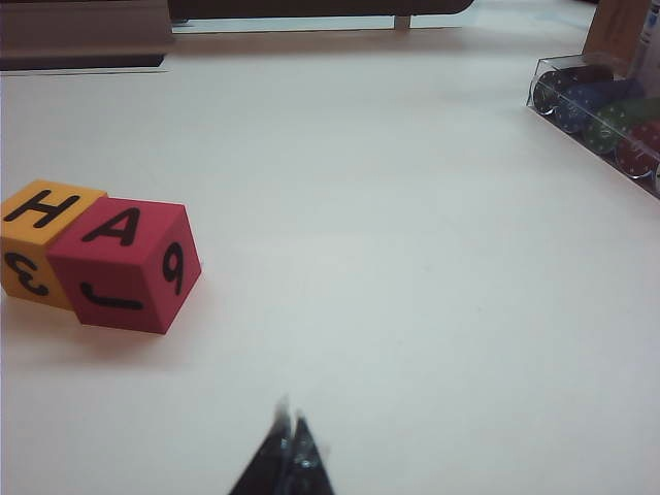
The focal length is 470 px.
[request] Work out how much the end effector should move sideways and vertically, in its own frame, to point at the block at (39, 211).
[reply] 0.156 meters left, 0.037 meters down
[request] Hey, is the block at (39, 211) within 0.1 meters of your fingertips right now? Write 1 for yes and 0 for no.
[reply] 0
